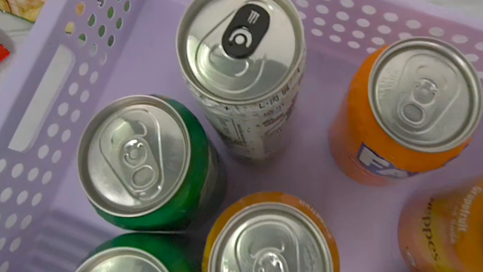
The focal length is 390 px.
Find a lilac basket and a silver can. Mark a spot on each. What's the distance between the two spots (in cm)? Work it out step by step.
Lilac basket: at (15, 227), depth ≈ 26.4 cm
Silver can: at (240, 36), depth ≈ 17.0 cm
Gap in the image plane ≈ 19.0 cm
Depth gap = 26.4 − 17.0 = 9.4 cm
Distance = √(gap in the image plane² + depth gap²) = √(19.0² + 9.4²) = 21.2 cm
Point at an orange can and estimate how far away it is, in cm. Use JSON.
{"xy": [409, 113], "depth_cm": 18.8}
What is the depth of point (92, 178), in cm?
18.4
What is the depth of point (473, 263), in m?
0.176
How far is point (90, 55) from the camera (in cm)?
28.9
